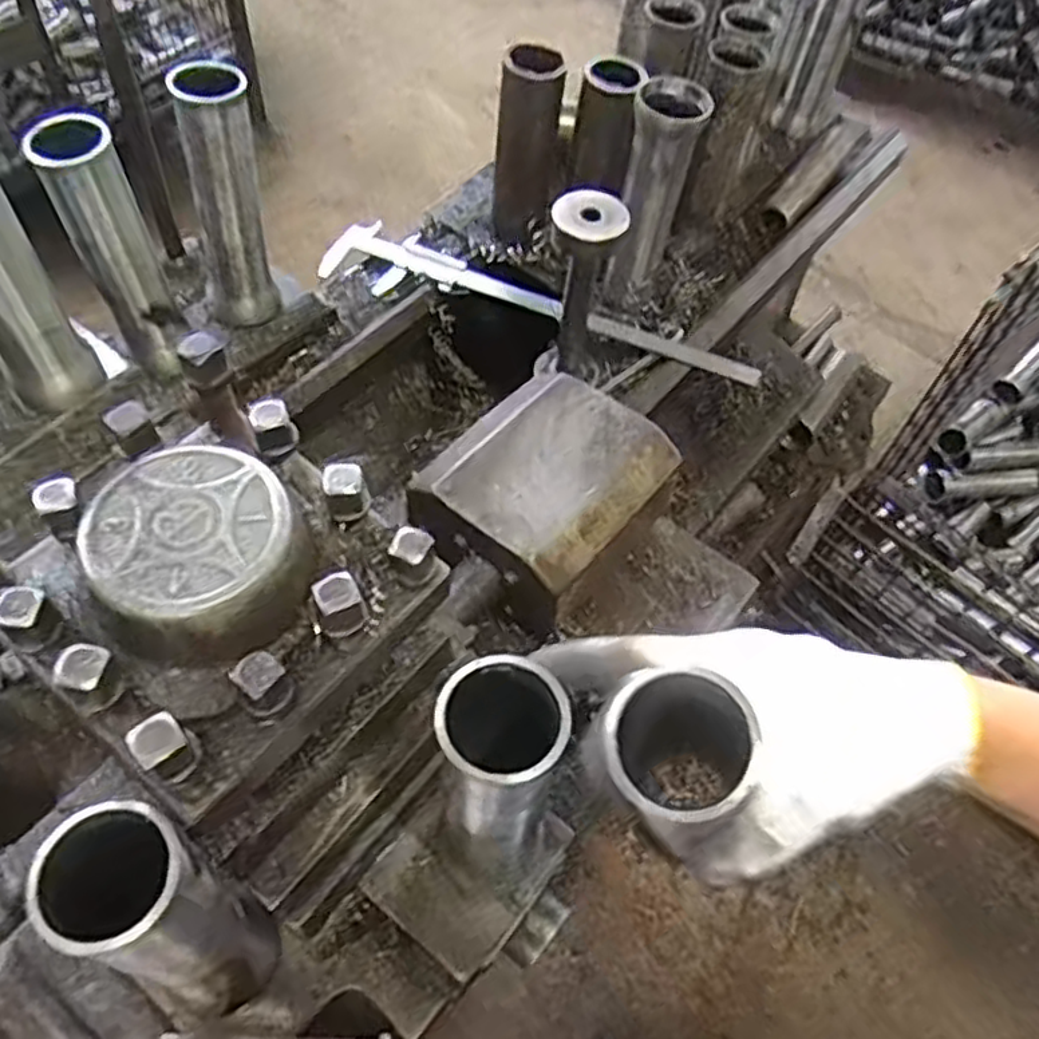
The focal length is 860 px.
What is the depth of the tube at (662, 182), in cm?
72.1
